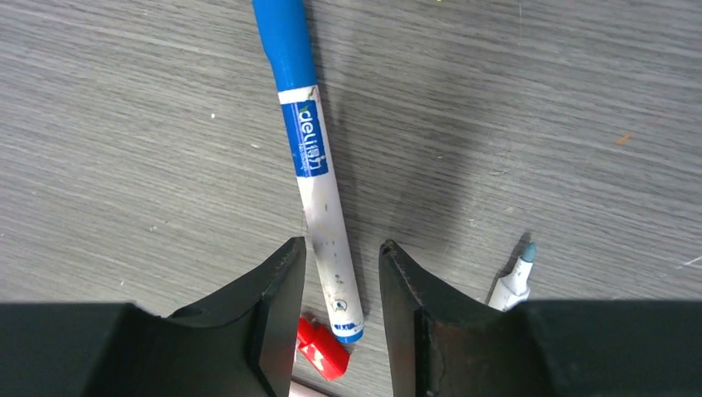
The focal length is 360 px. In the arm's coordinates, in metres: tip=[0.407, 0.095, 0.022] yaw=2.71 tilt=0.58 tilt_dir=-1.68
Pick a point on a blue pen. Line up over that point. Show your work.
Blue pen: at (319, 198)
Going straight down, the gripper lands at: (339, 246)
Gap right in the picture ≈ -0.006 m
Gap up in the picture ≈ 0.023 m
Picture right, in the arm's axes = (cos(yaw), sin(yaw)) = (cos(2.71), sin(2.71)) = (-0.908, 0.418)
Picture up, in the arm's axes = (-sin(yaw), cos(yaw)) = (-0.418, -0.908)
Move = gap right · picture right + gap up · picture up = -0.006 · (-0.908, 0.418) + 0.023 · (-0.418, -0.908) = (-0.004, -0.023) m
Target = tip + move = (0.407, 0.095) + (-0.004, -0.023) = (0.403, 0.072) m
Length of the move = √((-0.004)² + (-0.023)²) = 0.023 m
Lined up before moving (within 0.02 m)? 0.023 ≥ 0.02, so no
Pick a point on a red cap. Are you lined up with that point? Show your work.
Red cap: at (325, 351)
Going straight down, the gripper lands at: (339, 246)
Gap right in the picture ≈ -0.009 m
Gap up in the picture ≈ -0.058 m
Picture right, in the arm's axes = (cos(yaw), sin(yaw)) = (cos(2.71), sin(2.71)) = (-0.908, 0.418)
Picture up, in the arm's axes = (-sin(yaw), cos(yaw)) = (-0.418, -0.908)
Move = gap right · picture right + gap up · picture up = -0.009 · (-0.908, 0.418) + (-0.058) · (-0.418, -0.908) = (0.032, 0.049) m
Target = tip + move = (0.407, 0.095) + (0.032, 0.049) = (0.439, 0.144) m
Length of the move = √(0.032² + 0.049²) = 0.059 m
Lined up (within 0.02 m)? 0.059 ≥ 0.02, so no
